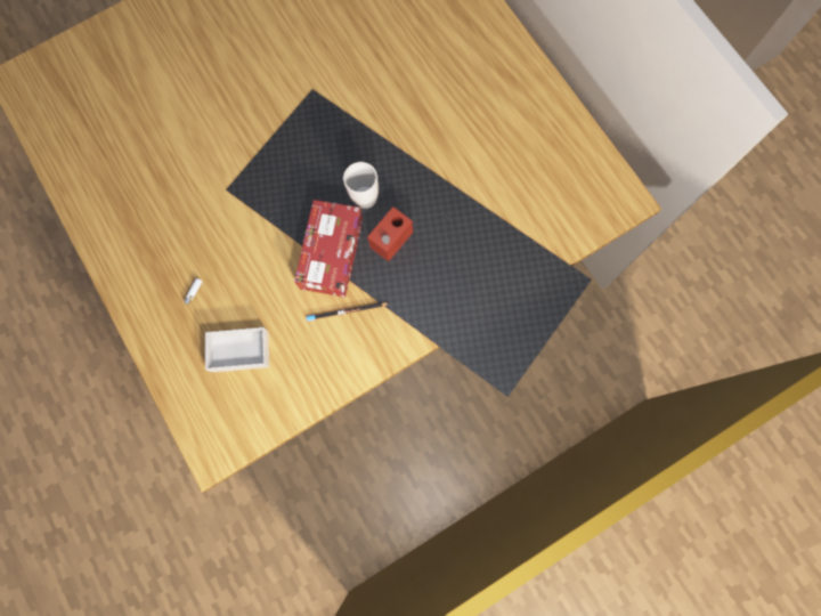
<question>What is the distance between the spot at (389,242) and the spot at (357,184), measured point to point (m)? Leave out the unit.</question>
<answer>0.137</answer>
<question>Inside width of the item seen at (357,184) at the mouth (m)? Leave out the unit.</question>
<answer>0.050</answer>
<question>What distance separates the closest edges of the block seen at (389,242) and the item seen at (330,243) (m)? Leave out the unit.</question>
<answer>0.023</answer>
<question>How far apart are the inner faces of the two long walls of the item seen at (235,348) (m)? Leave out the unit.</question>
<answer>0.056</answer>
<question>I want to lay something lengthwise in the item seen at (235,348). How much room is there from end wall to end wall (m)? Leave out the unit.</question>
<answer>0.091</answer>
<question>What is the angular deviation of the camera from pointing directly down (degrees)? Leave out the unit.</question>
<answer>13</answer>
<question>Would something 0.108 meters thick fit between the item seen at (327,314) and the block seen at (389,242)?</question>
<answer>no</answer>
